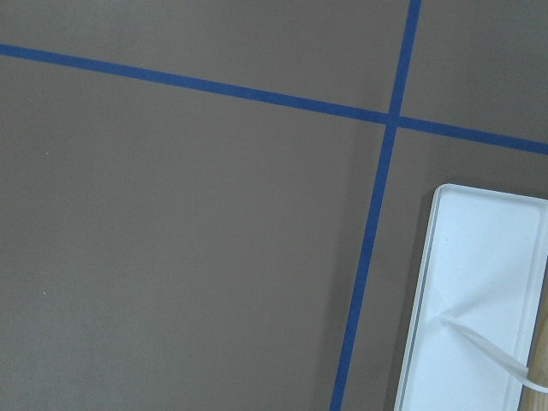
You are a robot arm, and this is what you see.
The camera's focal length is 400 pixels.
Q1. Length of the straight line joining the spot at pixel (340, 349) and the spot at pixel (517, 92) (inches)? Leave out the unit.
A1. 11.0

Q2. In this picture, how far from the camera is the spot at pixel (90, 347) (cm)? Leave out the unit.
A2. 36.9

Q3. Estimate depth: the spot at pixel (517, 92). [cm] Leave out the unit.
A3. 35.1

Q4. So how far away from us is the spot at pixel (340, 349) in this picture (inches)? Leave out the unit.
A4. 14.3

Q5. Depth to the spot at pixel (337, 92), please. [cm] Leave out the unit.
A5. 35.6

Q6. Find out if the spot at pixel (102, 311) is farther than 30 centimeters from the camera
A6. Yes.

